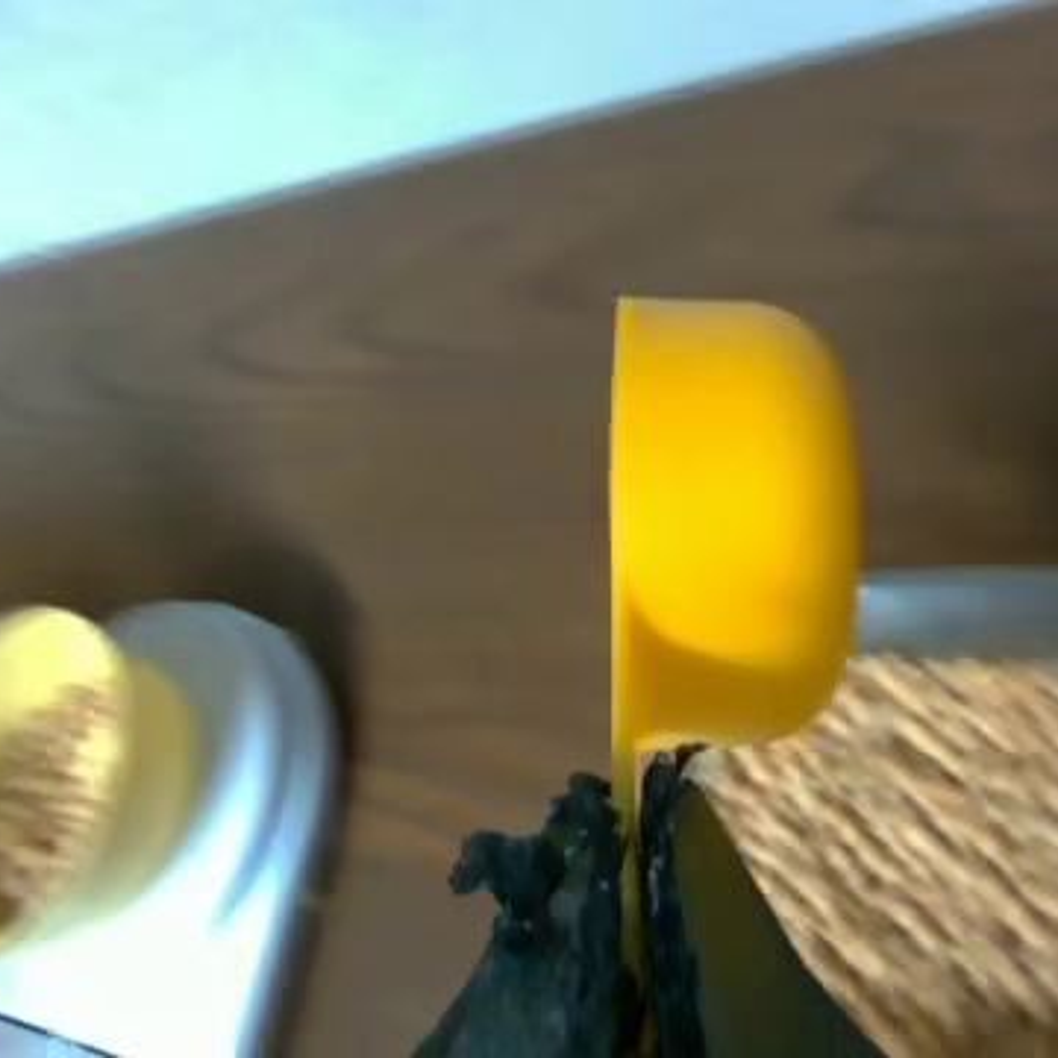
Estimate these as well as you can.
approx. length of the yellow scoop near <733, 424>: 0.053 m.
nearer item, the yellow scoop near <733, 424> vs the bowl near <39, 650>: The yellow scoop.
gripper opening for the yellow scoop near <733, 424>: 0.029 m.
